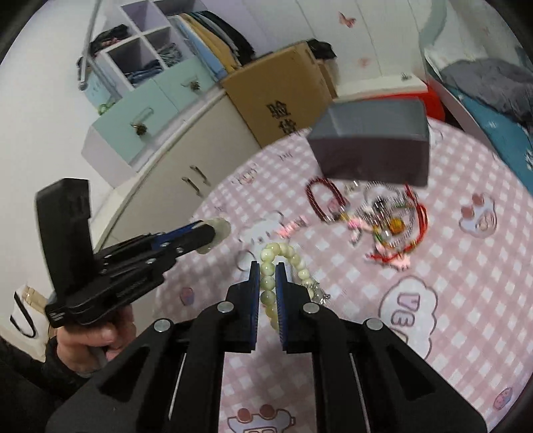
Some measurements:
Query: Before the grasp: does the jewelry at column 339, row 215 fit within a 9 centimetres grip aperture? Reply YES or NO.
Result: YES
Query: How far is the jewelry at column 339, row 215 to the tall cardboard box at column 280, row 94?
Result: 88.1 centimetres
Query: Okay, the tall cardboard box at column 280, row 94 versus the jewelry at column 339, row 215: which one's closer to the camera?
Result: the jewelry
